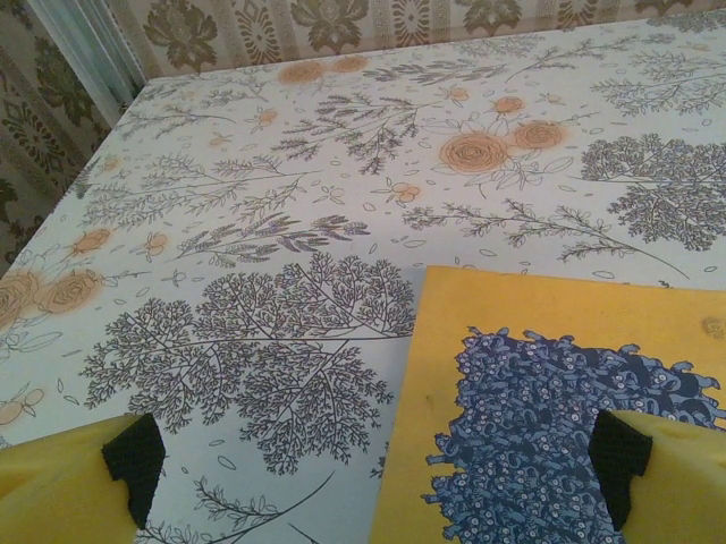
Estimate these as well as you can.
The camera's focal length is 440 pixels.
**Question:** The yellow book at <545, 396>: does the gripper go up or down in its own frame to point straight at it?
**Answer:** Down.

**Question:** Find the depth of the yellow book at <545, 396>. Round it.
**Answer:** Around 15cm.

